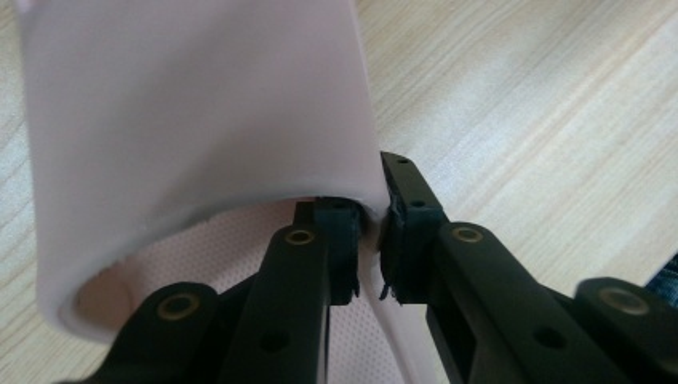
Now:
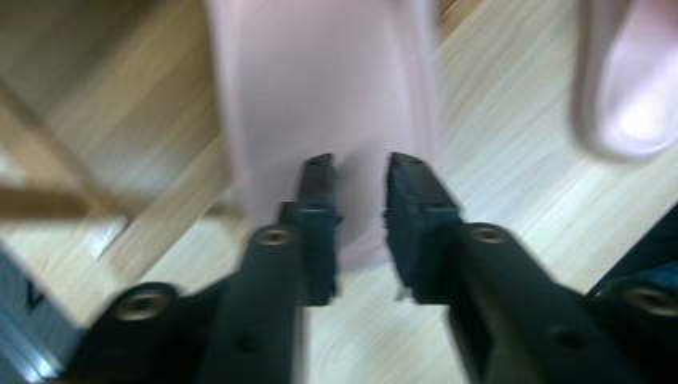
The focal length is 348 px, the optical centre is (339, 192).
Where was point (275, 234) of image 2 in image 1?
on the gripper
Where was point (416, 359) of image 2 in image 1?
out of view
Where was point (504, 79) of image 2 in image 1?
out of view
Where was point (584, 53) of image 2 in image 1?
out of view
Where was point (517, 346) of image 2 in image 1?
on the gripper
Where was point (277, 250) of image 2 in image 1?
on the gripper
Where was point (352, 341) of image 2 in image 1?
hidden
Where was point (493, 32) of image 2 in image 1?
out of view
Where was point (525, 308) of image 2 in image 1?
on the gripper
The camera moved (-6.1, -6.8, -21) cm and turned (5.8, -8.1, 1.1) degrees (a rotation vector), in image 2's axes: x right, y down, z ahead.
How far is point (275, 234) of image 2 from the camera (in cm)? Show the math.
Same point in image 1: it moves with the camera, so can't triangulate
Estimated depth ≈ 8.1 cm
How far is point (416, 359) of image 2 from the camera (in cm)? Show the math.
Same point in image 1: out of view, so can't triangulate
Estimated depth ≈ 34.5 cm
